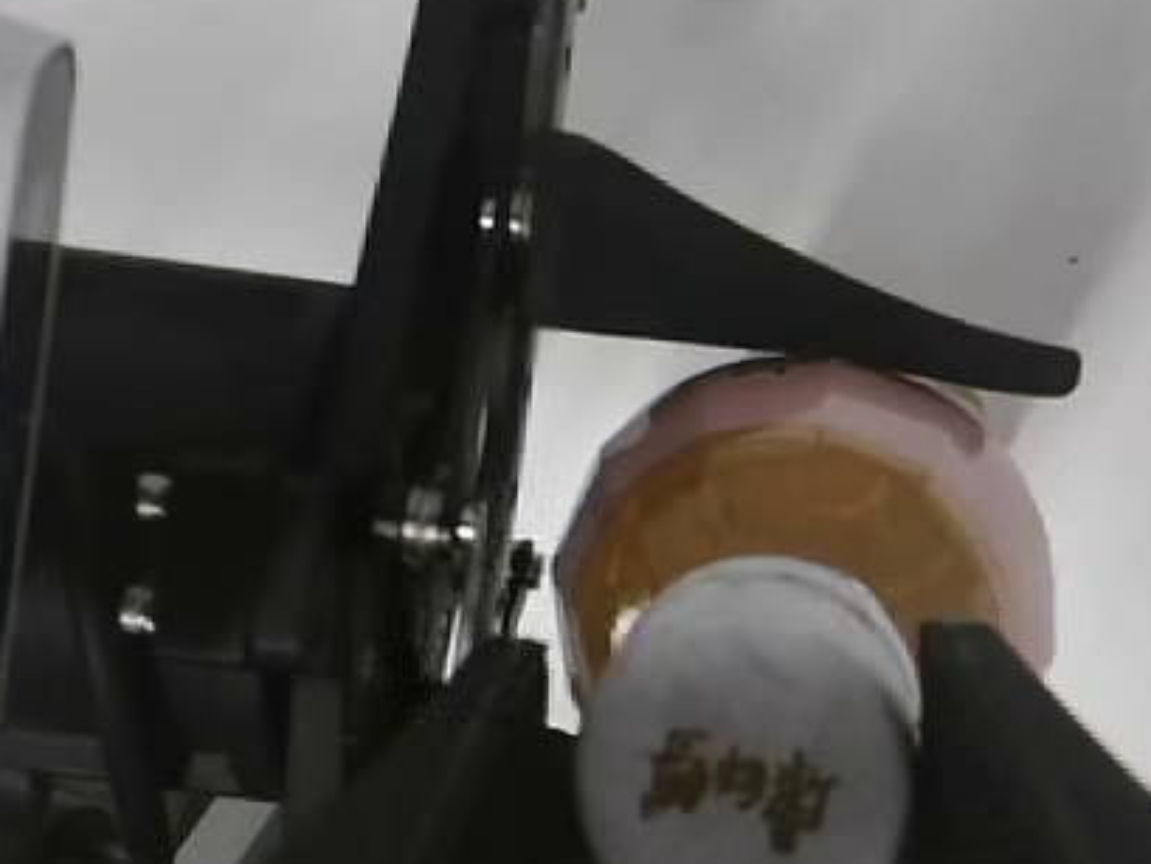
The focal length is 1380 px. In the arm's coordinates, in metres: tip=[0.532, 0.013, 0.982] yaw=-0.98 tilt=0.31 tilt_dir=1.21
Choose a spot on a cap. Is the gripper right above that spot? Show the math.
Cap: pixel (747, 783)
Where the gripper would land: (734, 736)
Error right in the image: about 0.004 m
Error up in the image: about 0.000 m
Image right, in the arm's axes = (cos(yaw), sin(yaw)) = (cos(-0.98), sin(-0.98)) = (0.557, -0.830)
Image up, in the arm's axes = (-sin(yaw), cos(yaw)) = (0.830, 0.557)
Move = error right * image right + error up * image up = 0.004 * (0.557, -0.830) + 0.000 * (0.830, 0.557) = (0.002, -0.003) m
New position = tip + move = (0.532, 0.013) + (0.002, -0.003) = (0.534, 0.010) m
Distance to move = sqrt(0.002^2 + (-0.003)^2) = 0.004 m
Lined up (within 0.02 m)? 0.004 < 0.02, so yes
